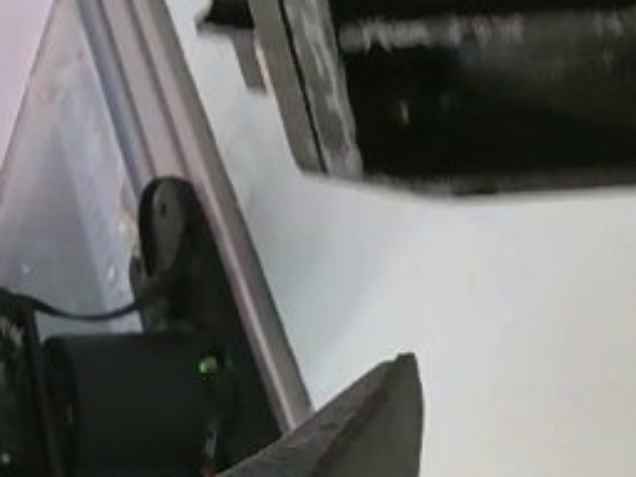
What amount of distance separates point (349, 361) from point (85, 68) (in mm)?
307

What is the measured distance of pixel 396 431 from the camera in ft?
0.424

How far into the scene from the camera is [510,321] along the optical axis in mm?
309

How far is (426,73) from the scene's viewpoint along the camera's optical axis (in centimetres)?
13.8

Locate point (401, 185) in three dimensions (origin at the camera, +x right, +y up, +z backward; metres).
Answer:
(0.011, 0.007, -0.139)

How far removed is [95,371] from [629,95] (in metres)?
0.328

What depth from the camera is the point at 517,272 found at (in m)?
0.307

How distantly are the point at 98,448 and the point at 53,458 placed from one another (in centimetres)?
1.7

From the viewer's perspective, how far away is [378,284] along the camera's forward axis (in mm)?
374

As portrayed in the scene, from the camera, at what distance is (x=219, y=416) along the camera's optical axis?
0.444m

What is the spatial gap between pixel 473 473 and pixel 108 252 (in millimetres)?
322

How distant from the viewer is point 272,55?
0.134m

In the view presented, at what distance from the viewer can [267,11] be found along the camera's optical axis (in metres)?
0.130

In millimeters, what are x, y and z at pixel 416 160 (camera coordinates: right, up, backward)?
(13, 10, -140)

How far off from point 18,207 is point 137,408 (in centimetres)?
34.7

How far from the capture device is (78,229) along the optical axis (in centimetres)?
64.5

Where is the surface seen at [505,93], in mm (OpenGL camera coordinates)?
(24, 19, -138)
